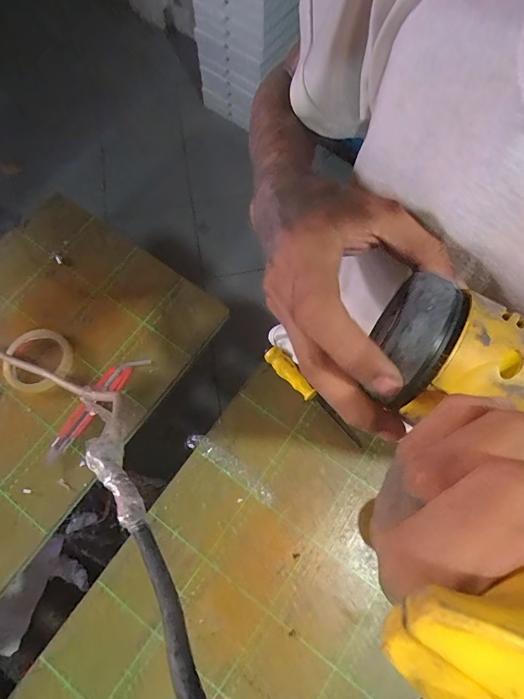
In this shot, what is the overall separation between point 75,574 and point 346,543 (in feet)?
2.956

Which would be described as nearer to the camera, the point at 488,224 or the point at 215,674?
the point at 488,224

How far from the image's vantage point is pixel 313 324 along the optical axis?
0.160 meters

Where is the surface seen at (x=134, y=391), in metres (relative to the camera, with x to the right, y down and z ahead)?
(-0.189, 0.062, 0.568)

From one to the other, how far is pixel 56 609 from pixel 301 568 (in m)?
0.938

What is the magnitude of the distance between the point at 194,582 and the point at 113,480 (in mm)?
408

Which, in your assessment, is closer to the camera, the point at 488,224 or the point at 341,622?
the point at 488,224

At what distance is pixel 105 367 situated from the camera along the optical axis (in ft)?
1.939

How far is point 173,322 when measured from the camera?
61.3cm

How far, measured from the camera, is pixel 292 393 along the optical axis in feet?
1.888

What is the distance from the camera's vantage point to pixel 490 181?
0.184 metres

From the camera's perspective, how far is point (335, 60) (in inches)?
11.47

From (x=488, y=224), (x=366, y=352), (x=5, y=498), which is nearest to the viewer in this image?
(x=366, y=352)

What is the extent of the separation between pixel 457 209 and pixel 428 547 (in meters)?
0.178

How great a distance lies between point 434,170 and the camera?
0.687 feet

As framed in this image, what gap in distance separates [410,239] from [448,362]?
0.078 meters

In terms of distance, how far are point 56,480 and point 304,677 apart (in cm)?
40.9

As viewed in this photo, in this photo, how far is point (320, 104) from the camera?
1.049ft

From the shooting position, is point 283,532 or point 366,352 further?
point 283,532

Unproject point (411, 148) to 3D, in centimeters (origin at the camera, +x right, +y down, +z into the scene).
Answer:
(8.5, -11.4, 21.7)

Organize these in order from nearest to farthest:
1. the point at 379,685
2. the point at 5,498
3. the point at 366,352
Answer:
the point at 366,352 < the point at 379,685 < the point at 5,498

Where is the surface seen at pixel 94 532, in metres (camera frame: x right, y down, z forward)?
(-0.469, 0.512, 1.071)

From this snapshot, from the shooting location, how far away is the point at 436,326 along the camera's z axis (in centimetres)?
16.3
